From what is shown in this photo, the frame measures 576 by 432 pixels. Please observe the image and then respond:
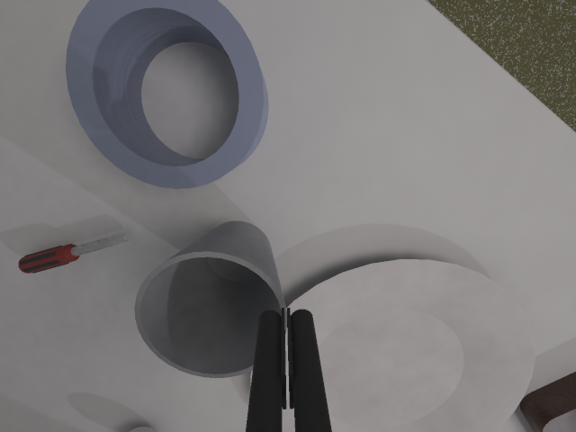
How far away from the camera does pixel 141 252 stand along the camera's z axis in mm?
215

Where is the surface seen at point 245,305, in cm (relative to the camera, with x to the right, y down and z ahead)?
(-3.2, 6.8, 19.4)

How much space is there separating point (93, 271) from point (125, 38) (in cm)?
18.2

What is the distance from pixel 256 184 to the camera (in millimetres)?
199

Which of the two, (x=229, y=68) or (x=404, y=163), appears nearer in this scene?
(x=229, y=68)

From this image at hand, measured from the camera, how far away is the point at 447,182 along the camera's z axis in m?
0.201

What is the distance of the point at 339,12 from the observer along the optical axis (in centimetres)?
16.6

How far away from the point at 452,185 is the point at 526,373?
0.654ft

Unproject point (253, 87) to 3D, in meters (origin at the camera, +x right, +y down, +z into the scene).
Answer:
(-0.018, -0.068, 0.135)

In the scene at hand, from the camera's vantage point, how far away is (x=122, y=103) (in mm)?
159

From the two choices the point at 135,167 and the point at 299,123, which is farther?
the point at 299,123

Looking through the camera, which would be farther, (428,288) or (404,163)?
(428,288)

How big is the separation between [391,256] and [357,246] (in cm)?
3.2

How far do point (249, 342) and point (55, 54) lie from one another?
229mm

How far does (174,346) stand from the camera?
15.2 centimetres

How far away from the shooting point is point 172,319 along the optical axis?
0.524ft

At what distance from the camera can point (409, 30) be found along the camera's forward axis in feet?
0.557
